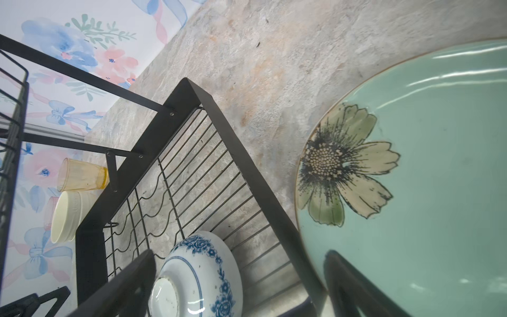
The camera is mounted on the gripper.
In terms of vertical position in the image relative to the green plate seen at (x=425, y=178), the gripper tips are further down.
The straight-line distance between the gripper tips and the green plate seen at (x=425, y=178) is 143 mm.
